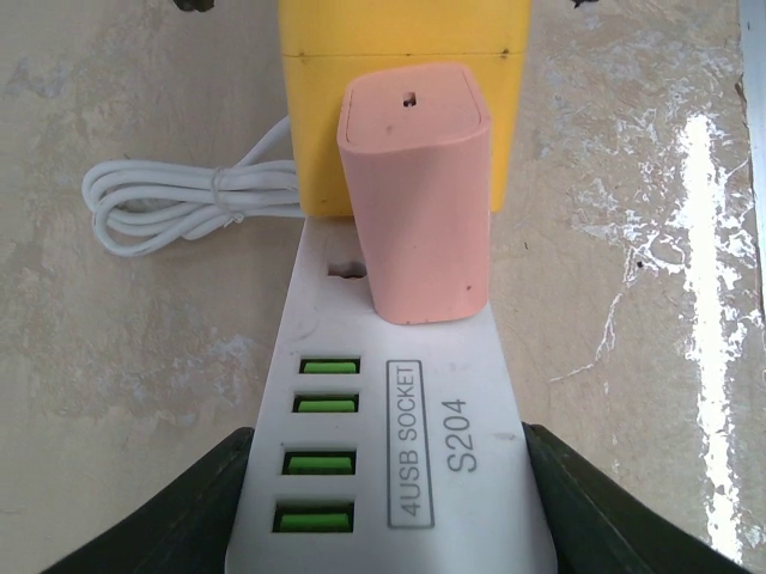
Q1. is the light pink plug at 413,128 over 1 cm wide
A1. yes

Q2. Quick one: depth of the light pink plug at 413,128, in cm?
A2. 8.0

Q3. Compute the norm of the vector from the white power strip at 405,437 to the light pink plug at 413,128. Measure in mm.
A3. 54

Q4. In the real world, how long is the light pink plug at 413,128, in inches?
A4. 2.2

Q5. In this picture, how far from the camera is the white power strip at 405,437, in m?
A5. 0.083

